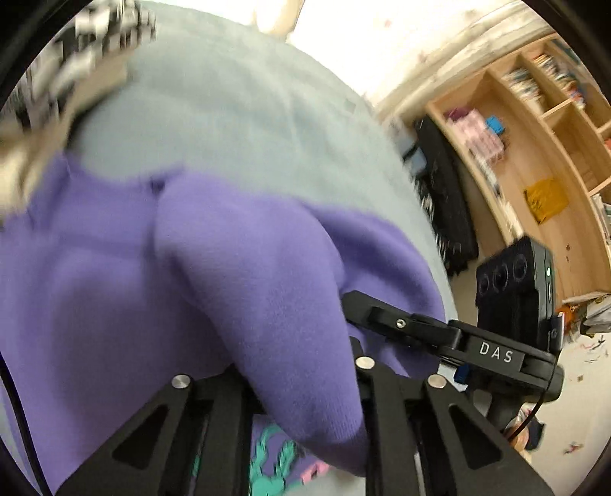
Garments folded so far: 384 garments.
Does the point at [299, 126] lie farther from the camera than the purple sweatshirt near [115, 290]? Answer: yes
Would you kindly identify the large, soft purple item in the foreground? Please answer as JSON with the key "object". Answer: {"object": "garment"}
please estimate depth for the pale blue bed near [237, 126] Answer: approximately 0.262 metres
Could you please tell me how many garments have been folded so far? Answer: So far, 384 garments have been folded.
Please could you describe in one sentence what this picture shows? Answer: A purple garment is held by black grippers above a pale blue-grey surface, with a wooden shelf unit holding various items at the upper right.
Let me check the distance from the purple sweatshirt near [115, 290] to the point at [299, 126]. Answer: approximately 0.374 metres
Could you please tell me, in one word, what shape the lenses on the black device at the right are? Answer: Round
